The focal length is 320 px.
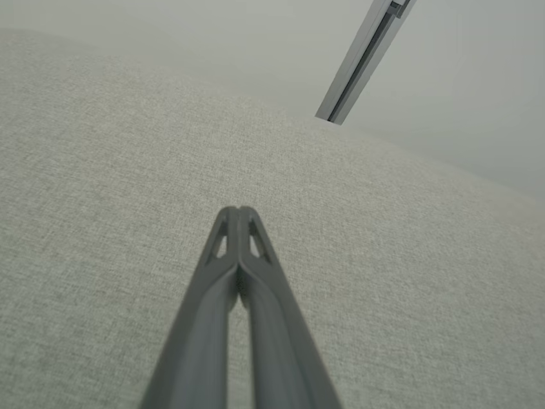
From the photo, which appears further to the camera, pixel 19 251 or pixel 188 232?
pixel 188 232

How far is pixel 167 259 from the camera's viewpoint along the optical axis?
6.81 inches

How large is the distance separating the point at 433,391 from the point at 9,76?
1.277ft

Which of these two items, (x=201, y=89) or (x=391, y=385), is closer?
(x=391, y=385)

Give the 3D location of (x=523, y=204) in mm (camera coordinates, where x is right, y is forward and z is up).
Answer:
(309, 406, 1)

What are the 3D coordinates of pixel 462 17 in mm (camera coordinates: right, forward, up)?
(334, 559, 331)

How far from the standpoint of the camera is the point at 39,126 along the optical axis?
213mm

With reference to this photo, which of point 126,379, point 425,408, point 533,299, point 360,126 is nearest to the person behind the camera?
point 126,379

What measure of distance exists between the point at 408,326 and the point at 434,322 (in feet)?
0.071

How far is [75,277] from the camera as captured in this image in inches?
5.87

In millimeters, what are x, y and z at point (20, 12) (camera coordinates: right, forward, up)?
(-510, 567, 390)

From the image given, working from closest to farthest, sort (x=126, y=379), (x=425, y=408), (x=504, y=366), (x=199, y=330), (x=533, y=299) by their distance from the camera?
(x=199, y=330), (x=126, y=379), (x=425, y=408), (x=504, y=366), (x=533, y=299)

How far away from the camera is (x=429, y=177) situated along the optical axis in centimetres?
36.3

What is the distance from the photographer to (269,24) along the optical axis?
575 millimetres

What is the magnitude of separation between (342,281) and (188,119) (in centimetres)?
19.5

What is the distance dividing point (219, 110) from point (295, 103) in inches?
15.66

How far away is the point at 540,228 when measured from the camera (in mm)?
366

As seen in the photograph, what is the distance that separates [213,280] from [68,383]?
3.89 inches

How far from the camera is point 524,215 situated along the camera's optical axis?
378 mm

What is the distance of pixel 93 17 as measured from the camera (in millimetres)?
571

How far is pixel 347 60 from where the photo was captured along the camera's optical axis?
0.619 metres

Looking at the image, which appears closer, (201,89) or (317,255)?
(317,255)

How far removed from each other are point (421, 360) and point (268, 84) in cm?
58.4
